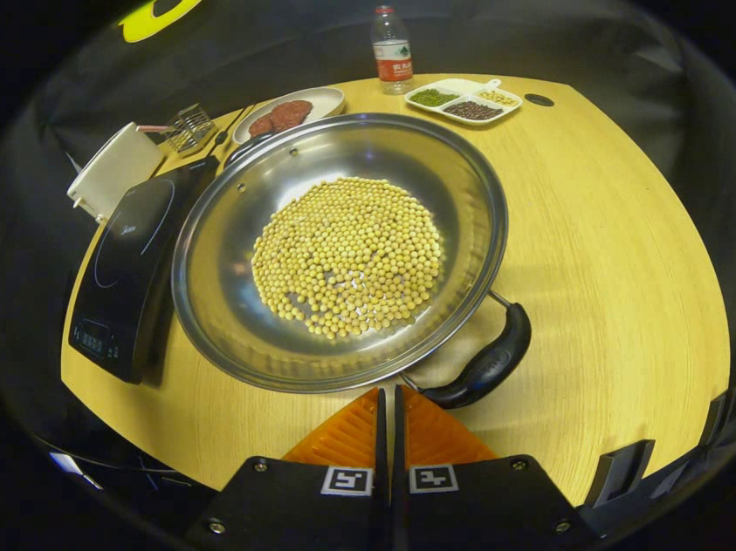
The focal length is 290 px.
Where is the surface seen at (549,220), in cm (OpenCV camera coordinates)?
(17.8, -6.3, 22.9)

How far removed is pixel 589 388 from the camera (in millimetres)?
149

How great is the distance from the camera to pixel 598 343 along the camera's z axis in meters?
0.163

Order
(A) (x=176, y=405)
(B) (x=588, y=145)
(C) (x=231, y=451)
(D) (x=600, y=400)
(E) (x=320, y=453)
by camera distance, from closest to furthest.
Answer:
1. (E) (x=320, y=453)
2. (D) (x=600, y=400)
3. (C) (x=231, y=451)
4. (A) (x=176, y=405)
5. (B) (x=588, y=145)

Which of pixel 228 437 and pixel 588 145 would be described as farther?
pixel 588 145

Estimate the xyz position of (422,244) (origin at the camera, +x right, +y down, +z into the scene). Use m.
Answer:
(0.042, -0.027, 0.213)

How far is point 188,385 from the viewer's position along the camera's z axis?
22.6 centimetres

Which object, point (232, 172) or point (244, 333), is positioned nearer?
point (244, 333)

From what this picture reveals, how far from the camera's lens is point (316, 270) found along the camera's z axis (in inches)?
8.88

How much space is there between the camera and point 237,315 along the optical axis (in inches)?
7.92

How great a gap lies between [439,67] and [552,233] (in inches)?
19.79

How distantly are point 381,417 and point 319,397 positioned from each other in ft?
0.349

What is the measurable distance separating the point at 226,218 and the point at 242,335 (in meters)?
0.127

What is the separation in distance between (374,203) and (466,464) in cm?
22.6

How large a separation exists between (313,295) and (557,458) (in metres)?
0.246

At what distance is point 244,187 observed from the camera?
241 mm

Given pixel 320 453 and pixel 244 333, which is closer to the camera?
pixel 320 453

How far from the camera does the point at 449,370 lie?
185mm

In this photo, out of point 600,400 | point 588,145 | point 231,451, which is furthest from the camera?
point 588,145

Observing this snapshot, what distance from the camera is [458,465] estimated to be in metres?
0.063

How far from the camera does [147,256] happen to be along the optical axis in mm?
256

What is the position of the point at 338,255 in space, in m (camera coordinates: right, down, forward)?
(-0.024, -0.019, 0.228)

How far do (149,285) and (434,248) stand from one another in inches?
11.59
